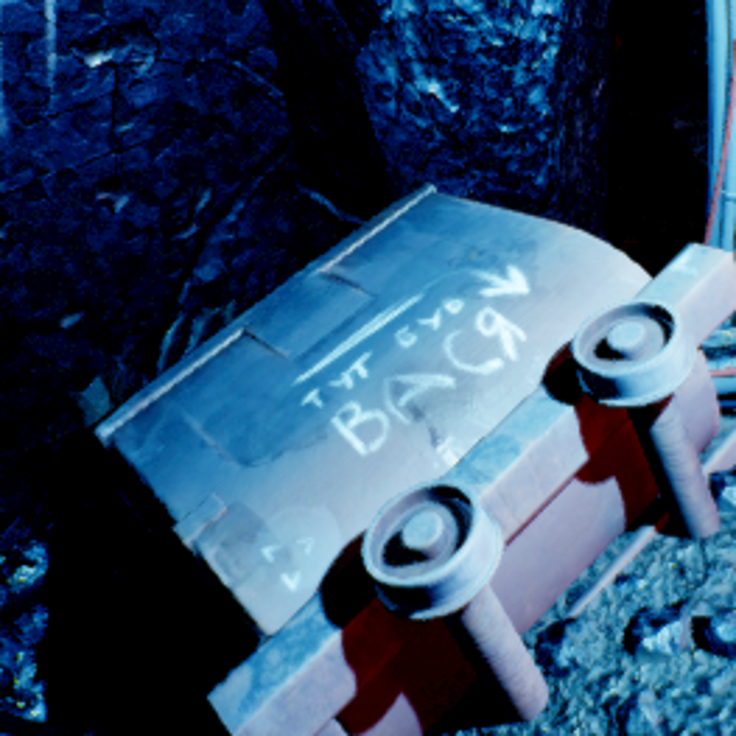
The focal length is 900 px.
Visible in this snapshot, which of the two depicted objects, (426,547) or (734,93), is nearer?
(426,547)

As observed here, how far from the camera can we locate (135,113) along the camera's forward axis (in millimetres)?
2813

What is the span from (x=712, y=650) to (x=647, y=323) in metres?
0.76

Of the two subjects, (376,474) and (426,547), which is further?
(376,474)

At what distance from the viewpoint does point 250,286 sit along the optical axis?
12.2 feet

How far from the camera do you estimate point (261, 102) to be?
10.0 feet

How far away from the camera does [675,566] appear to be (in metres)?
2.30

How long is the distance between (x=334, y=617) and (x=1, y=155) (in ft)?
5.40

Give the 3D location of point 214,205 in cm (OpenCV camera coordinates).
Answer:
(-54, -61, 329)

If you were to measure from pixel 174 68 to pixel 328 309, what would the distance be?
90 centimetres

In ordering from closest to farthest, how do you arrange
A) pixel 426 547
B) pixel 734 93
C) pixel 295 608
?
1. pixel 426 547
2. pixel 295 608
3. pixel 734 93

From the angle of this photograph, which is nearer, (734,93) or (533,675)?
(533,675)

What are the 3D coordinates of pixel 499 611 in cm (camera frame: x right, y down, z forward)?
(30, 51, 201)

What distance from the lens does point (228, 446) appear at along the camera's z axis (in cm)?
244

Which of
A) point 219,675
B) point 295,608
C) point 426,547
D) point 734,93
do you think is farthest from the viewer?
point 219,675

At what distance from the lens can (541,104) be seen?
2.88 m

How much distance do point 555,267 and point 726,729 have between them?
1171 mm

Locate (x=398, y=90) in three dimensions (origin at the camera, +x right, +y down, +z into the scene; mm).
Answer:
(109, -917, 2846)

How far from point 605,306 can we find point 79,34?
1641 mm

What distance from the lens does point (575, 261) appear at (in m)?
2.41

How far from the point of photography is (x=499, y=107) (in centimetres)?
287

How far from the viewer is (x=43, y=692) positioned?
2.82 metres

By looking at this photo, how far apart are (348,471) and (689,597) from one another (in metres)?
0.90
